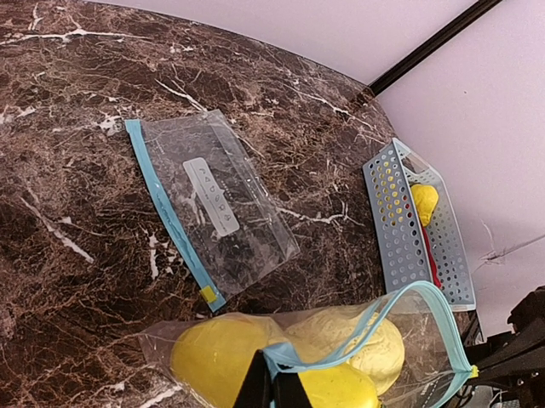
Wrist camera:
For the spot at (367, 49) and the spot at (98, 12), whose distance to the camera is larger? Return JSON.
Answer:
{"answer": "spot at (367, 49)"}
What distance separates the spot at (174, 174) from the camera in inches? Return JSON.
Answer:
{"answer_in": 11.2}
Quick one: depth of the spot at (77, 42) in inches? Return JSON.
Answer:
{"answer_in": 10.6}
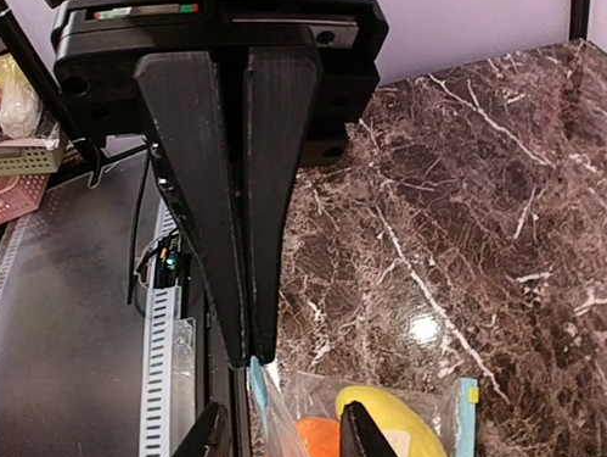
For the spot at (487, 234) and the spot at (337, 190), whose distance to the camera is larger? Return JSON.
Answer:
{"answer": "spot at (337, 190)"}
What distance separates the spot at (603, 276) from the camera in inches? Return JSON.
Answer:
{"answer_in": 14.4}
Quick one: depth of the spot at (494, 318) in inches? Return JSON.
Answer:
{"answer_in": 15.0}
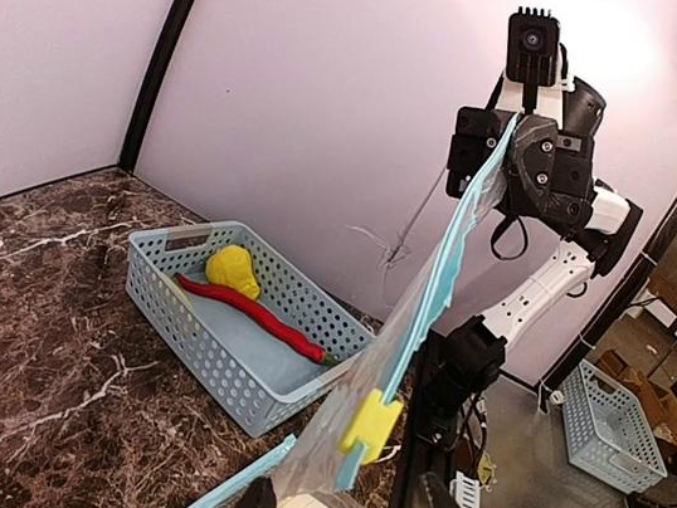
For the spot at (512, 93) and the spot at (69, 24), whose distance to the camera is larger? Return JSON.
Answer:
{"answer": "spot at (69, 24)"}
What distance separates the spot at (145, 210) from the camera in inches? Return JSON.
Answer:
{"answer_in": 28.3}
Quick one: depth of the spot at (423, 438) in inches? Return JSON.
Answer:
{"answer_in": 21.2}
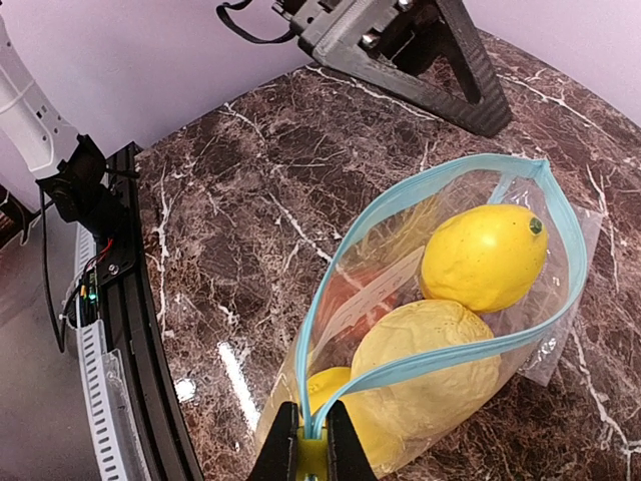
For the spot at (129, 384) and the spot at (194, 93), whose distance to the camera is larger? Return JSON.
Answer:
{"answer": "spot at (194, 93)"}
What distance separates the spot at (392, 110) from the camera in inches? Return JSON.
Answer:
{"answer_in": 17.5}
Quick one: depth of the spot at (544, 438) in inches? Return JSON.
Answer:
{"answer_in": 7.9}
